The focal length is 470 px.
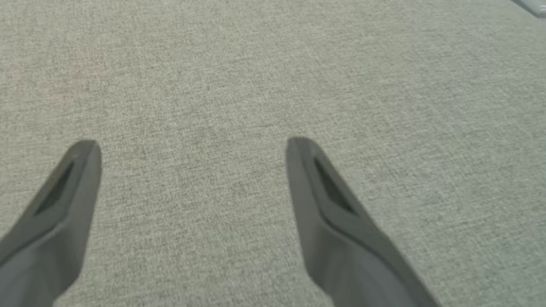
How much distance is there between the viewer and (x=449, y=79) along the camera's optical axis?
26.6 cm

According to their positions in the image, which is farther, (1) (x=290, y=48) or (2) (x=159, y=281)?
(1) (x=290, y=48)

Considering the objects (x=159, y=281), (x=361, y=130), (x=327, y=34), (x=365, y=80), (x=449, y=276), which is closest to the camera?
(x=159, y=281)

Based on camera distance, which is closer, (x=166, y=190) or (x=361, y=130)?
(x=166, y=190)

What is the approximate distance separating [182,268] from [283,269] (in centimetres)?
3.7

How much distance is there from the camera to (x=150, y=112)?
21.7 centimetres

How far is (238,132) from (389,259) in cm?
14.4

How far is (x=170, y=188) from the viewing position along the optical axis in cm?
19.2

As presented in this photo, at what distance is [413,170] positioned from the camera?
219 millimetres

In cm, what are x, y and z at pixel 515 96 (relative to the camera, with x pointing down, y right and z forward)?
(-3.0, 12.2, 26.5)

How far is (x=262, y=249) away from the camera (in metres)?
0.182

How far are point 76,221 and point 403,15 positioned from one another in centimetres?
27.4

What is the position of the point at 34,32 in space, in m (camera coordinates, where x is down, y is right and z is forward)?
(-0.071, -0.138, 0.249)

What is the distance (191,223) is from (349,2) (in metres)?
0.197

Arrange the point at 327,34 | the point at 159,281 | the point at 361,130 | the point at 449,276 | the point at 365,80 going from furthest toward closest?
the point at 327,34, the point at 365,80, the point at 361,130, the point at 449,276, the point at 159,281

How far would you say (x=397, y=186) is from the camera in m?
0.212

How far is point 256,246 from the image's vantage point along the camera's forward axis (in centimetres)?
18.3

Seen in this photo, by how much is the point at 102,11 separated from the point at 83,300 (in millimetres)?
184

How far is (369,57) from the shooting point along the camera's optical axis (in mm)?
272

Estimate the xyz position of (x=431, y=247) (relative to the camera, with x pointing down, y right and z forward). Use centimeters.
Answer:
(3.5, 5.8, 19.6)

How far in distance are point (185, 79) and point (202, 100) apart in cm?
1.7

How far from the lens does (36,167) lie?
0.187m

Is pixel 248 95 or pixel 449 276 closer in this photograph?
pixel 449 276
